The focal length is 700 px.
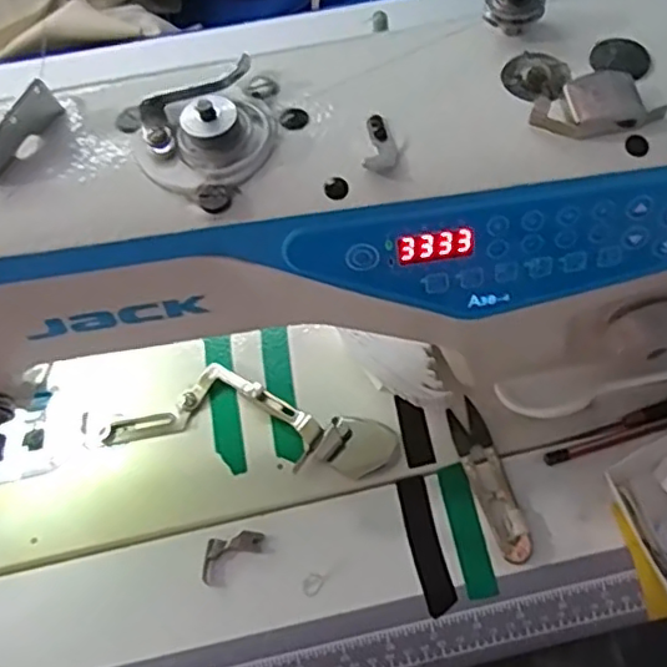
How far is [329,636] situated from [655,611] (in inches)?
7.54

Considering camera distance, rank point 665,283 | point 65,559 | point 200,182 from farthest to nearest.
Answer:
point 65,559 → point 665,283 → point 200,182

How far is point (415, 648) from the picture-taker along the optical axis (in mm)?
394

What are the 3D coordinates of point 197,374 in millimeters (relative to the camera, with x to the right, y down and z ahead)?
(-87, 27, 468)

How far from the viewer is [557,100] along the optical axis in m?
0.262

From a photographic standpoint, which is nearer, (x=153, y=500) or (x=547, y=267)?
(x=547, y=267)

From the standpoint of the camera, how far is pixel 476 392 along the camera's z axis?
0.449 meters

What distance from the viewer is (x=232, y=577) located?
415 mm

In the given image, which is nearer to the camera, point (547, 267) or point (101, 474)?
point (547, 267)

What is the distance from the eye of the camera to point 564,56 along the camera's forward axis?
273 millimetres

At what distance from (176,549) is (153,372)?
115 millimetres

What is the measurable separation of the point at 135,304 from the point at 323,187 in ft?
0.302

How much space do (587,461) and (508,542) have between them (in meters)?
0.073

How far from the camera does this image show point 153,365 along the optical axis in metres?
0.474

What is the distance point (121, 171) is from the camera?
27.1cm

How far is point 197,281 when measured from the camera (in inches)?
11.24

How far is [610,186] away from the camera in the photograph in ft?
0.842

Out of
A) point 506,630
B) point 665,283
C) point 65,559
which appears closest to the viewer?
point 665,283

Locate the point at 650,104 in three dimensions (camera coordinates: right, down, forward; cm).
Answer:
(12.0, -8.7, 25.3)

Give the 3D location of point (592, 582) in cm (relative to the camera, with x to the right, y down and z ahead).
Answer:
(14.9, 14.4, 39.0)

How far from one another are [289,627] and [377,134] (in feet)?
0.918

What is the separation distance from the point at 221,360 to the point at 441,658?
228 mm

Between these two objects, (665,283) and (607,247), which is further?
(665,283)
